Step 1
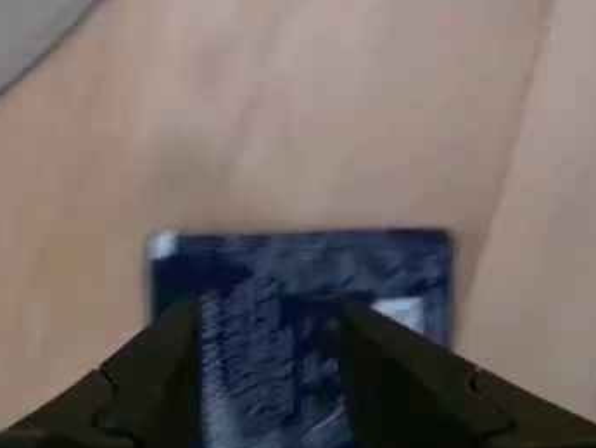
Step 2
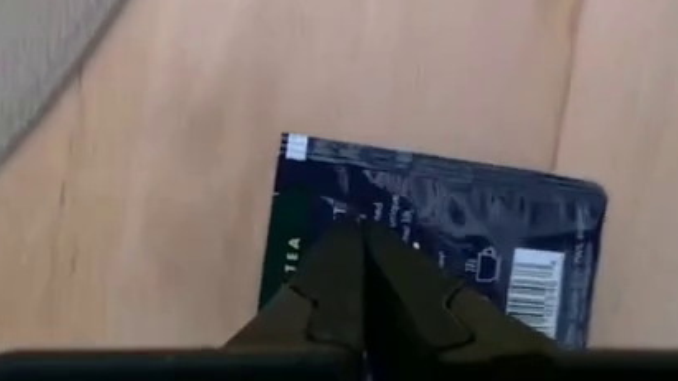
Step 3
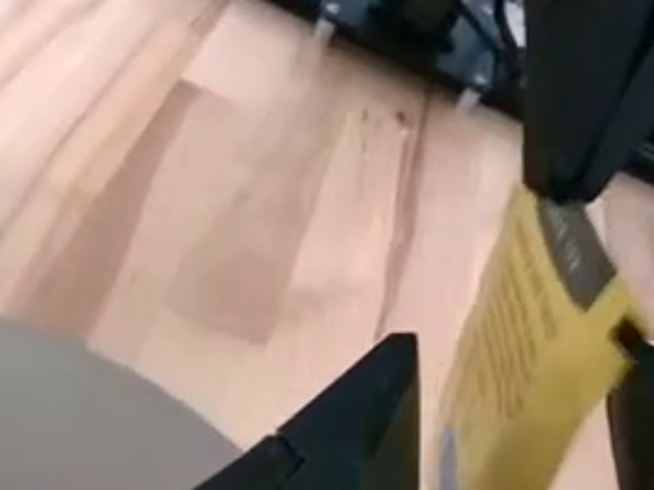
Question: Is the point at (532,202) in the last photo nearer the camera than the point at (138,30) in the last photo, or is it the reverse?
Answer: point at (532,202) in the last photo

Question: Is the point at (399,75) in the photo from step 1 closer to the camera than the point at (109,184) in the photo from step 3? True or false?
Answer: true

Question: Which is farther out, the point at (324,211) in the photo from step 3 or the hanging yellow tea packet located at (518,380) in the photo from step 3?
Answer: point at (324,211) in the photo from step 3

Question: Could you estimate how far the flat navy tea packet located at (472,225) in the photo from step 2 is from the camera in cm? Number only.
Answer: 11.2

